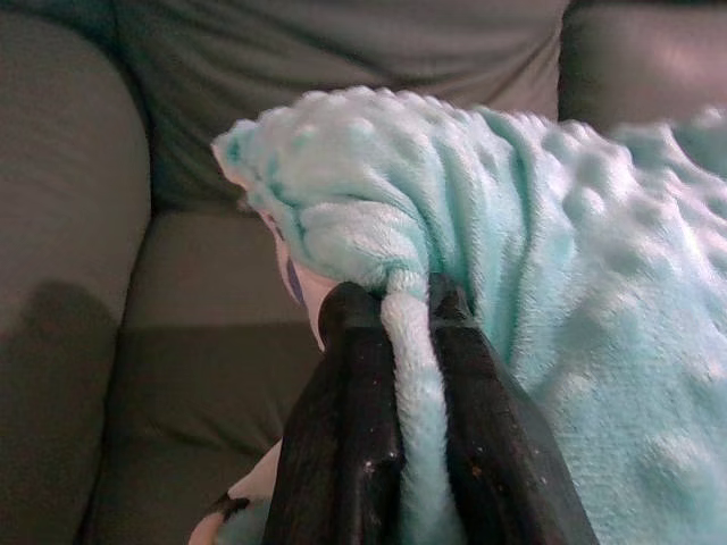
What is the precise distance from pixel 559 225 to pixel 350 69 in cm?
37.5

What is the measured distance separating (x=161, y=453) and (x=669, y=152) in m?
0.35

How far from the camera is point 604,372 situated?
0.276 ft

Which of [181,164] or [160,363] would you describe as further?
[181,164]

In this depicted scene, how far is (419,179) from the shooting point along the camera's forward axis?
10.9 centimetres

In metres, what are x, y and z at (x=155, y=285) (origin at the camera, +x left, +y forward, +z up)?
(0.197, 0.425, -0.011)

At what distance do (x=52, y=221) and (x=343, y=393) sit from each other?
0.34 m

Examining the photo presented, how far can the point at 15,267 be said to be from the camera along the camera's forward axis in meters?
0.29

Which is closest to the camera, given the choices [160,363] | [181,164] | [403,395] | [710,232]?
[403,395]

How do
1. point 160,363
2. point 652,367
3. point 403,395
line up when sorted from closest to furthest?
point 403,395
point 652,367
point 160,363

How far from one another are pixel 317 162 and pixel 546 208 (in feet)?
0.19

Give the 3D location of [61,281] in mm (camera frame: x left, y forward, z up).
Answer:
(207, 309, -5)

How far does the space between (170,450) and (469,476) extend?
330mm

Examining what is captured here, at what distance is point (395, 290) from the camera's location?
8.7 centimetres

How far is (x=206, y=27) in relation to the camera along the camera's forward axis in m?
0.41

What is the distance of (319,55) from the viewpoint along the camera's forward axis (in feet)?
1.39

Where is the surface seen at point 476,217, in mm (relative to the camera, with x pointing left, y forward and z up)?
(-25, 104, 13)

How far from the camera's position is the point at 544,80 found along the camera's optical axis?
1.749 feet

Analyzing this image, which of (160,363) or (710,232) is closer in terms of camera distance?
(710,232)

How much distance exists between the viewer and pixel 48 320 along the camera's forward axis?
288 mm

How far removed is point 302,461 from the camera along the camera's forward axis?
5.8cm

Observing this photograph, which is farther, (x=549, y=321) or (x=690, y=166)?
(x=690, y=166)

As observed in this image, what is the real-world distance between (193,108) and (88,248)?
0.17m
